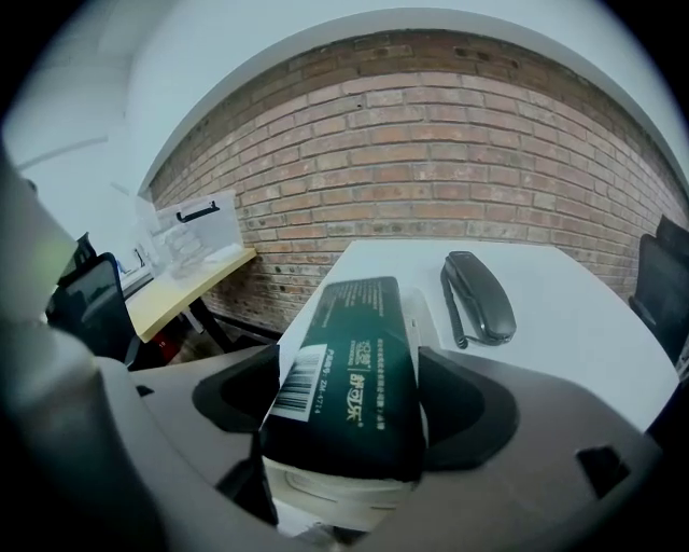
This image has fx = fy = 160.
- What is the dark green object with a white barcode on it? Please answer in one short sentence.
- It is a product package with Chinese lettering printed on it.
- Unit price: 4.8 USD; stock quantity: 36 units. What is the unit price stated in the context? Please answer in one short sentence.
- The unit price is 4.8 USD.
- Is the surface at column 237, row 336 less than 190 cm out from the lens? (Y/N)
- Y
- Estimate how far from the lens the black oblong case at column 481, row 294 is.
- 18.1 cm
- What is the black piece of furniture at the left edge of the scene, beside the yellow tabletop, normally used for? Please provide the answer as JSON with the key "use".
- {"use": "sitting"}
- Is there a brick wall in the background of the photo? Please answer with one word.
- Yes
